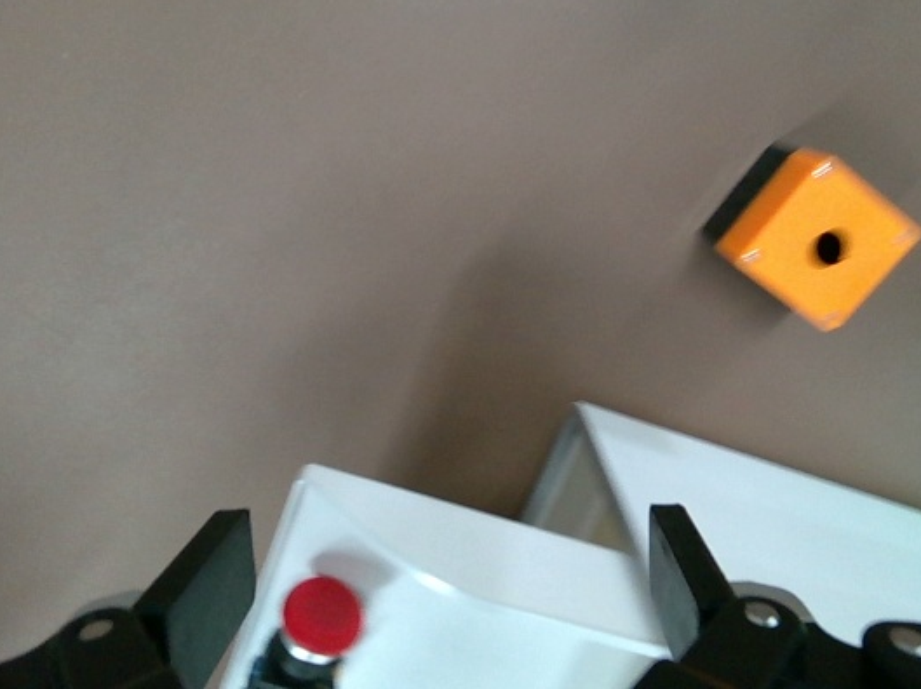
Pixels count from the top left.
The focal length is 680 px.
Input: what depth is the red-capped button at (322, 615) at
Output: 289mm.
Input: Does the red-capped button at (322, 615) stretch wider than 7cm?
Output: Nope.
